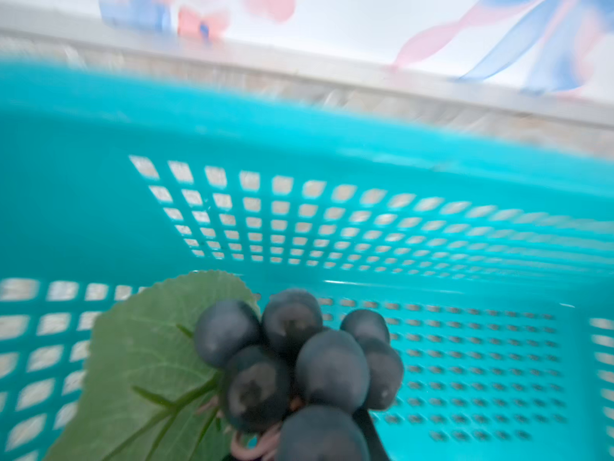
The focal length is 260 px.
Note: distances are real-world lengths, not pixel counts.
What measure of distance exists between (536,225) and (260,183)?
0.361 ft

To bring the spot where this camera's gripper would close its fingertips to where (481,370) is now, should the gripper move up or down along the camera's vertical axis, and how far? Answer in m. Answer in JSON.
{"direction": "down", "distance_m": 0.036}

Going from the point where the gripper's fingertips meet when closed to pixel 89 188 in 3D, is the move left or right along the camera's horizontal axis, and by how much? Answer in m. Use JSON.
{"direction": "left", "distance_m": 0.076}

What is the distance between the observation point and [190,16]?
20.0 cm

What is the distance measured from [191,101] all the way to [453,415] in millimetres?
210

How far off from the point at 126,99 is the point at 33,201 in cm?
4.7

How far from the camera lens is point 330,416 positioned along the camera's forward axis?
0.199 feet

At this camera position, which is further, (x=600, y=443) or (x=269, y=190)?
(x=600, y=443)

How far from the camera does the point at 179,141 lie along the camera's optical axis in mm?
73

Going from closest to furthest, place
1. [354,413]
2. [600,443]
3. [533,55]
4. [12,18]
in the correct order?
[354,413] < [600,443] < [12,18] < [533,55]

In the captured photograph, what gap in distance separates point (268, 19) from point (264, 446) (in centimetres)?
24.1

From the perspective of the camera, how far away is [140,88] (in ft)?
0.23

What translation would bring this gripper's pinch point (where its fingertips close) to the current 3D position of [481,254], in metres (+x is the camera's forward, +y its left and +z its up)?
(0.033, -0.085, 0.041)

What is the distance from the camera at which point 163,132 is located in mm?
71

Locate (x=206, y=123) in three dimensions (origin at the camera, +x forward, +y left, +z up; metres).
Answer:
(0.070, 0.026, 0.026)

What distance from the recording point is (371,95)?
210mm

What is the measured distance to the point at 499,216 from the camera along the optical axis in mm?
97

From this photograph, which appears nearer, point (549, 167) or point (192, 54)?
point (549, 167)

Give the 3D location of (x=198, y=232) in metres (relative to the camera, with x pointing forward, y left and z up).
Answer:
(0.119, 0.049, -0.001)

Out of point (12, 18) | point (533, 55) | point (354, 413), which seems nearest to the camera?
point (354, 413)

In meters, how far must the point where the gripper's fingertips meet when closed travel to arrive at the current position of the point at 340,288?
0.07

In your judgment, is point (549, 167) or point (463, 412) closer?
point (549, 167)

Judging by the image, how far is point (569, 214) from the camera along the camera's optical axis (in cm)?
9.2

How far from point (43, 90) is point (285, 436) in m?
0.10

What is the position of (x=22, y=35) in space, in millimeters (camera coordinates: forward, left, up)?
(183, 190, 122)

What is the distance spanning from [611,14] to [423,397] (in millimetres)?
288

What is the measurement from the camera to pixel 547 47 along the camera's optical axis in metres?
0.20
